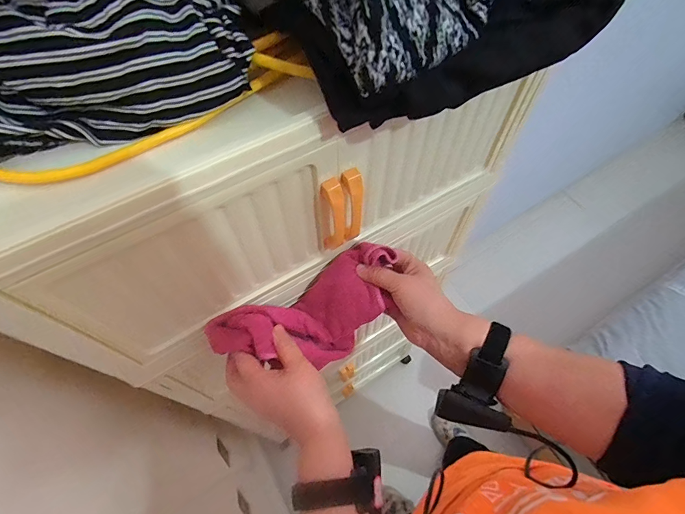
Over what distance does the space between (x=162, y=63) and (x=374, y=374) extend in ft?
3.88

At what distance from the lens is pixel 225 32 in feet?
0.89

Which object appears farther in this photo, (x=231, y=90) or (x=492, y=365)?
(x=492, y=365)

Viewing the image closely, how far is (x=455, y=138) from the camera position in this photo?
0.42 metres

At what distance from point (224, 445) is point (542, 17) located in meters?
0.94

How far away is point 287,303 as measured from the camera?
0.49 metres

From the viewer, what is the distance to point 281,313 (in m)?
0.44

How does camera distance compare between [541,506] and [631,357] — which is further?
[631,357]

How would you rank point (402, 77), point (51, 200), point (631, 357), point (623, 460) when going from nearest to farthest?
1. point (402, 77)
2. point (51, 200)
3. point (623, 460)
4. point (631, 357)

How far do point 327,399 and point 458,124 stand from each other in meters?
0.32

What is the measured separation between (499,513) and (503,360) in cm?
14.9

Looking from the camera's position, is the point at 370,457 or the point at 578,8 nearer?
the point at 578,8

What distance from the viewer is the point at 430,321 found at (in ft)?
1.28

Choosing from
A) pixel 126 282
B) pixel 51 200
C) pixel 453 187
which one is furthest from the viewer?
pixel 453 187

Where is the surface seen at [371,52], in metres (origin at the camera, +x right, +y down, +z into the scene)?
(0.016, -0.116, 0.211)

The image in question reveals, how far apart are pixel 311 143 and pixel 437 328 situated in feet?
0.74

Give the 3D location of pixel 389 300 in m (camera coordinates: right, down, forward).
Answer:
(0.054, 0.049, 0.423)

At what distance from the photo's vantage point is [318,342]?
455mm

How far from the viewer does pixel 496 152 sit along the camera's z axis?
1.633 feet

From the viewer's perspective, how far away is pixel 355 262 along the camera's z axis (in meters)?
0.45

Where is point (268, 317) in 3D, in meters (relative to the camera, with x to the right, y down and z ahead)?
(-0.085, 0.070, 0.427)

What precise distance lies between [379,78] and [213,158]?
0.12 metres

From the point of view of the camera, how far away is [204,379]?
527mm
